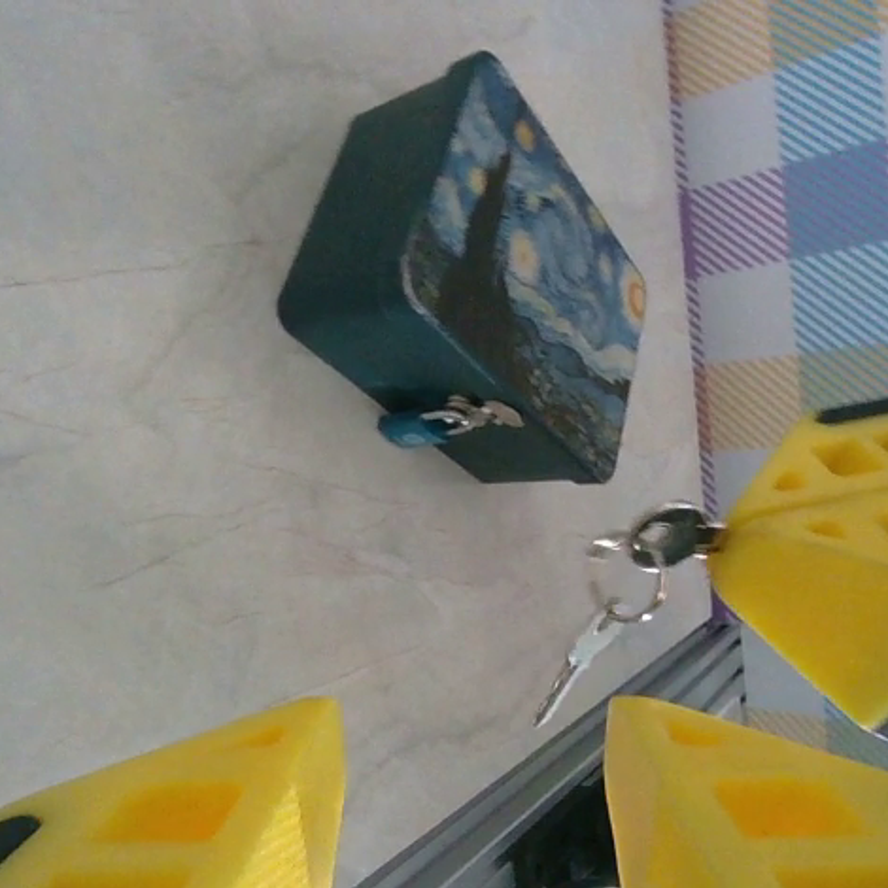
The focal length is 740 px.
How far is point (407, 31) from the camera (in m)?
0.381
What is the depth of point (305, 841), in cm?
7.4
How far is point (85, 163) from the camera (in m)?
0.246
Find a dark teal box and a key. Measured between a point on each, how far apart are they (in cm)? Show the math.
Dark teal box: pixel (461, 269), depth: about 28.4 cm
Key: pixel (599, 633), depth: about 49.2 cm
Difference in the image plane: about 21.0 cm
Depth difference = 49.2 - 28.4 = 20.8 cm
Distance = sqrt(difference in the image plane^2 + depth difference^2) = sqrt(21.0^2 + 20.8^2) = 29.6 cm
